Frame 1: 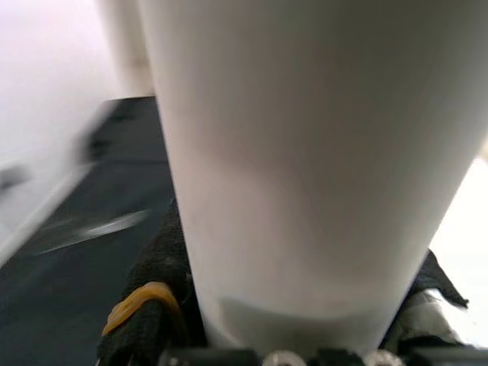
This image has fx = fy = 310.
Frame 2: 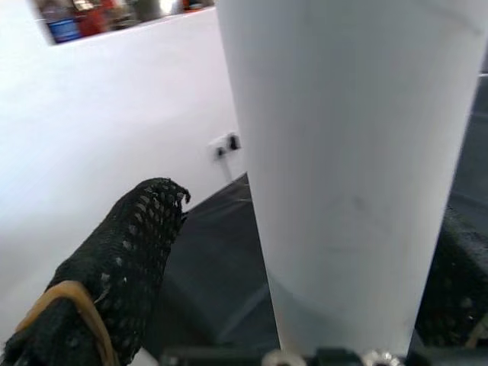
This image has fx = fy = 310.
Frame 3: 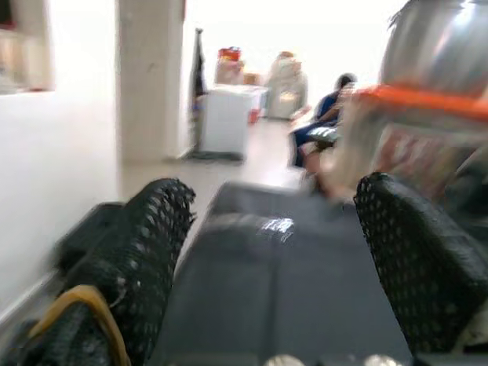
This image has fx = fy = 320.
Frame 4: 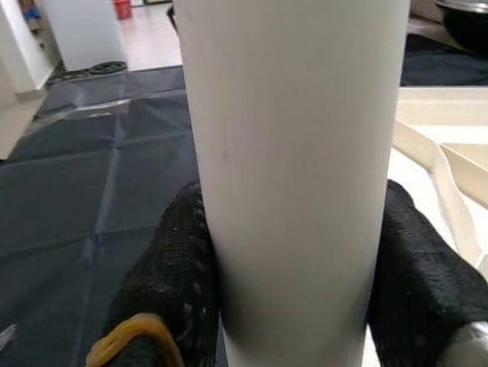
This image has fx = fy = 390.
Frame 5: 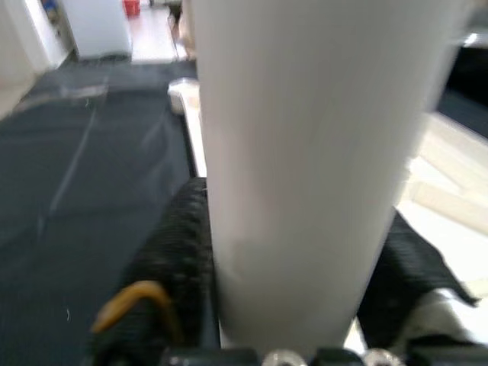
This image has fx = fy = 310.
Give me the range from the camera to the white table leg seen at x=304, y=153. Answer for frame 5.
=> Depth: 5.5 centimetres.
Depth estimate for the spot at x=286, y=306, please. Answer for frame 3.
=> 48.2 centimetres, roughly.
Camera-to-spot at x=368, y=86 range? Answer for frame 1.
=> The depth is 4.3 centimetres.
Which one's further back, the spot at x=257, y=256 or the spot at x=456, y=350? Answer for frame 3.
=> It's the spot at x=257, y=256.
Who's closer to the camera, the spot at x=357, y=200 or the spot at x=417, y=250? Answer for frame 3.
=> The spot at x=417, y=250 is the nearer one.
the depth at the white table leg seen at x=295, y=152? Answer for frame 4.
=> Roughly 5.6 centimetres from the viewpoint.
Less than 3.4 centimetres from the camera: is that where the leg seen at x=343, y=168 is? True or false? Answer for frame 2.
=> false
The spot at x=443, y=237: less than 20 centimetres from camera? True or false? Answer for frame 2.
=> true
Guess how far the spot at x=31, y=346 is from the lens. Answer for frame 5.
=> Approximately 24.1 centimetres.
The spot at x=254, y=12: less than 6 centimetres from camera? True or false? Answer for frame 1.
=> true
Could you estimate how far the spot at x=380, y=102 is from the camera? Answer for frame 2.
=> About 4.5 centimetres from the camera.
